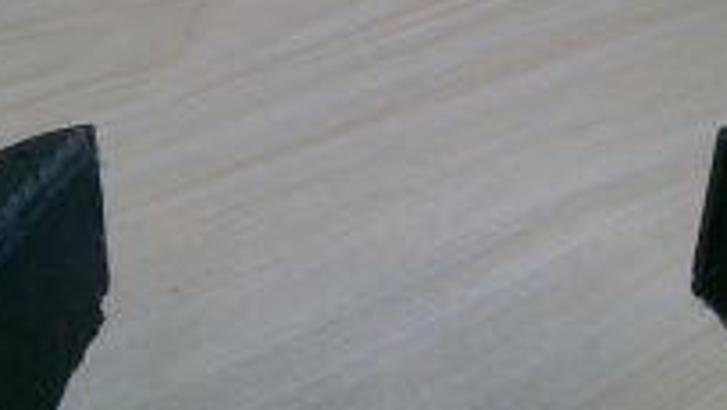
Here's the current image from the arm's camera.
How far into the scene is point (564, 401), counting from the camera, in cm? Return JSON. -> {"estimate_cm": 16.3}
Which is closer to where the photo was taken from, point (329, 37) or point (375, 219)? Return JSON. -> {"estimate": "point (375, 219)"}
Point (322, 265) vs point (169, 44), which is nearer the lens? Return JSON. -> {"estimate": "point (322, 265)"}
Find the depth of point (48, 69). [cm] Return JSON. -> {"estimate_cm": 20.3}
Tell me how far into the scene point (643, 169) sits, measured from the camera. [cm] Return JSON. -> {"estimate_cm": 20.6}
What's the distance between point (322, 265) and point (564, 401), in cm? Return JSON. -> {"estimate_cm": 5.8}
